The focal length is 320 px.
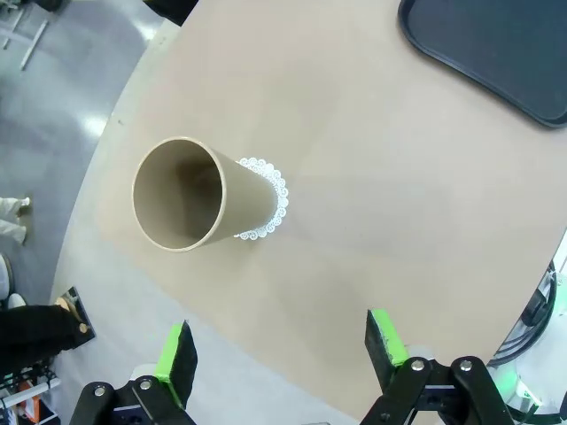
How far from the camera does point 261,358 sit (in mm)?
381

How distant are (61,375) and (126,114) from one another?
1.77m

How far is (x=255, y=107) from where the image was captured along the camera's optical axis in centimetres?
38.2

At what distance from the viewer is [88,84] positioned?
1.63 metres

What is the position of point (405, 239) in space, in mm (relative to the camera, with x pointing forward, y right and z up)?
(335, 136, -26)

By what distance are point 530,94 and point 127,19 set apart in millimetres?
2065

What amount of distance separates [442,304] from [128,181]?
0.45 metres

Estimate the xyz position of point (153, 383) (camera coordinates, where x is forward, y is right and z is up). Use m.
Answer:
(0.087, -0.041, -0.053)

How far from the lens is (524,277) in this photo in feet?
0.96

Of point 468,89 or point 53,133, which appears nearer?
point 468,89

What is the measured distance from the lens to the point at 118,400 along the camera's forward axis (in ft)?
0.27

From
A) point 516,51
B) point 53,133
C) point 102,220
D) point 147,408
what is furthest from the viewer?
point 53,133

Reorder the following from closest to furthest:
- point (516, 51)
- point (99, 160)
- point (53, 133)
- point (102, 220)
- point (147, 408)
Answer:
point (147, 408) < point (516, 51) < point (102, 220) < point (99, 160) < point (53, 133)

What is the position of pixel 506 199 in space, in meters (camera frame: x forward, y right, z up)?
(0.300, 0.254, 0.019)

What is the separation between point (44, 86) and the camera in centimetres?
178.3

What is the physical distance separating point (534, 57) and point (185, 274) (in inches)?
21.49

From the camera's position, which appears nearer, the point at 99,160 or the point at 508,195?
the point at 508,195

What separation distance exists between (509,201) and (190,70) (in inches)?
17.50

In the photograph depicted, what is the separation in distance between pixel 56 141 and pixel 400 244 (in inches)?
85.57

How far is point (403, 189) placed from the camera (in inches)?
13.20

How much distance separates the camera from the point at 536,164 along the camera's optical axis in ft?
0.94

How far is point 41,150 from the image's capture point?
1750 mm
